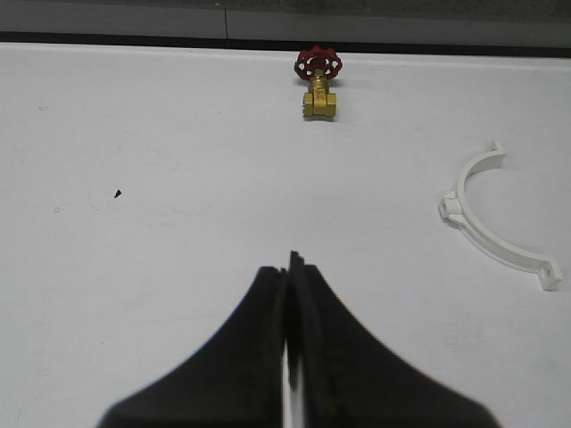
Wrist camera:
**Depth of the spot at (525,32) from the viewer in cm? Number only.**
53.9

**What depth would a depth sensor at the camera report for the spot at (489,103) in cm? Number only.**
49.9

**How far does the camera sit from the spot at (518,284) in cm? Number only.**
35.9

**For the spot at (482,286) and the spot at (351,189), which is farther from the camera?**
spot at (351,189)

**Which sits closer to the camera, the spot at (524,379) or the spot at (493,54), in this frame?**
spot at (524,379)

